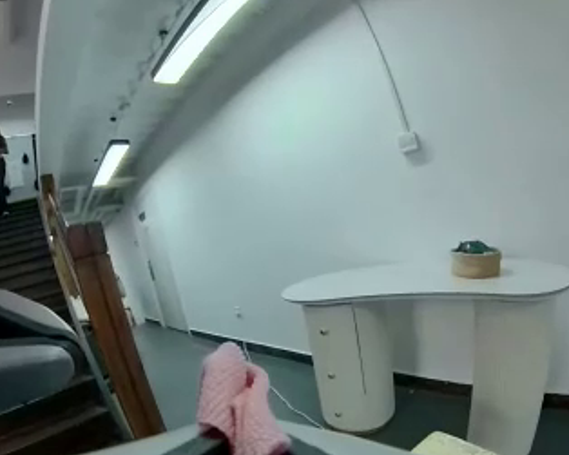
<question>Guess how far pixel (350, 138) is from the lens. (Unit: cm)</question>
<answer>It's 156 cm away.</answer>
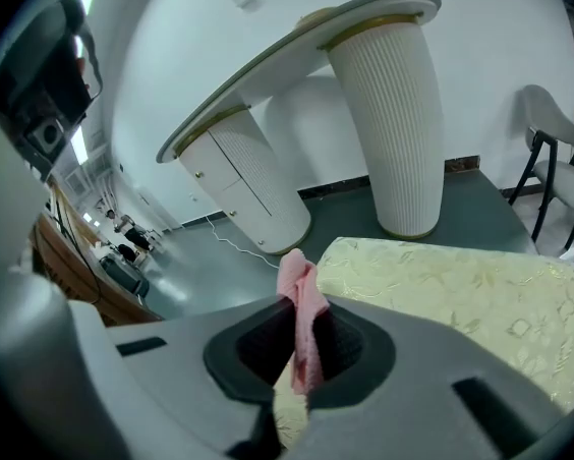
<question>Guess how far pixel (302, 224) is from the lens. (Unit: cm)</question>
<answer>It's 87 cm away.</answer>
